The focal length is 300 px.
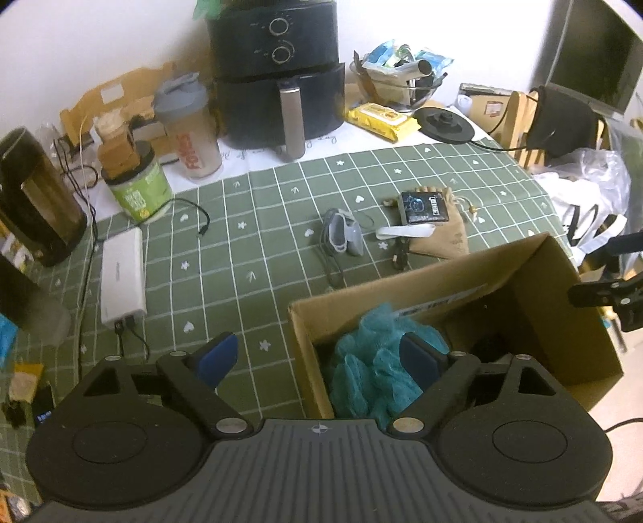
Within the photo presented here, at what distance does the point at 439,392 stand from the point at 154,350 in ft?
1.255

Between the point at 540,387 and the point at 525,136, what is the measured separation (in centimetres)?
78.7

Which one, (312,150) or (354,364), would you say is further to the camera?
(312,150)

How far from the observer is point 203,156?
468 millimetres

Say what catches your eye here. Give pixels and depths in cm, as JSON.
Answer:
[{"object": "cardboard box", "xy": [535, 278], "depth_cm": 25.6}, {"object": "bench", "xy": [257, 250], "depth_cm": 42.9}]

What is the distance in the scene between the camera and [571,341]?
0.215 m

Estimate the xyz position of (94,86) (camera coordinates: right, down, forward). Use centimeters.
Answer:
(-66.9, -54.0, 57.1)

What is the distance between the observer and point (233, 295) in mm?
392

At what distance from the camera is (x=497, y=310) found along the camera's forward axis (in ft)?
1.057

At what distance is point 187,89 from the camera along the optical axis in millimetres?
362

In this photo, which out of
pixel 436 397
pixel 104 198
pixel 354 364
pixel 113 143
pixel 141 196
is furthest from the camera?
pixel 104 198

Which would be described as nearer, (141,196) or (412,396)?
(412,396)

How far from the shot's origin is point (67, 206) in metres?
0.426

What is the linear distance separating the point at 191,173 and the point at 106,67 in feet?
1.830

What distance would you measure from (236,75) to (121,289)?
40.7 centimetres

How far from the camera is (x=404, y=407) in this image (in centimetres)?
17.2

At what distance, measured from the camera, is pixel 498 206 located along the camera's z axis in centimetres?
47.3

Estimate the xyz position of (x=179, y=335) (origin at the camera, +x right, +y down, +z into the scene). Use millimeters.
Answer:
(-186, 89, 361)
